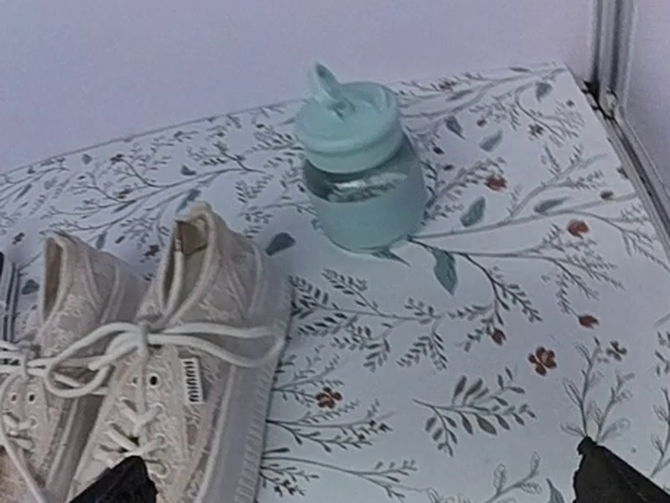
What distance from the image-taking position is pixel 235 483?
244 millimetres

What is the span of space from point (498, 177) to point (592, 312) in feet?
0.44

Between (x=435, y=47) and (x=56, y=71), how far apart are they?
1.372ft

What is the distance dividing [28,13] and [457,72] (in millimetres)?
464

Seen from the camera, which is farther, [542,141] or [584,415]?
[542,141]

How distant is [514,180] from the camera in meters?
0.36

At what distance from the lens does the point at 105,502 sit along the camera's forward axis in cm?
7.8

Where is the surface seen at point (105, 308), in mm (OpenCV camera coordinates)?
(-156, 39, 315)

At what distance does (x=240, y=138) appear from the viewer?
488 mm

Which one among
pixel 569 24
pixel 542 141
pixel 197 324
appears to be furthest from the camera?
pixel 569 24

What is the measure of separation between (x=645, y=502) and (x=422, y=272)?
266 mm

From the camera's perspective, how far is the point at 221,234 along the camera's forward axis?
285 mm

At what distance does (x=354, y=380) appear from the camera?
293mm

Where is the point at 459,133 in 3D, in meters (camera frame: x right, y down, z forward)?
(0.106, -0.101, 0.413)

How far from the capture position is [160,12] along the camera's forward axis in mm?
436

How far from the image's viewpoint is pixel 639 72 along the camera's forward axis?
384 millimetres

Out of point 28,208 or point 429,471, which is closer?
point 429,471

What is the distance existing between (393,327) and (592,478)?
0.23 m

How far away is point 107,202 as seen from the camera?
47.9cm

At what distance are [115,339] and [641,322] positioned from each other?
307 mm

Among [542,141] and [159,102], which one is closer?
[542,141]

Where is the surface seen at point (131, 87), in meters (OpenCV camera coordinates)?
(-0.227, -0.178, 0.503)

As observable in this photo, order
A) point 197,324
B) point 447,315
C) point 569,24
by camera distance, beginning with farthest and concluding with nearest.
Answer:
point 569,24
point 447,315
point 197,324
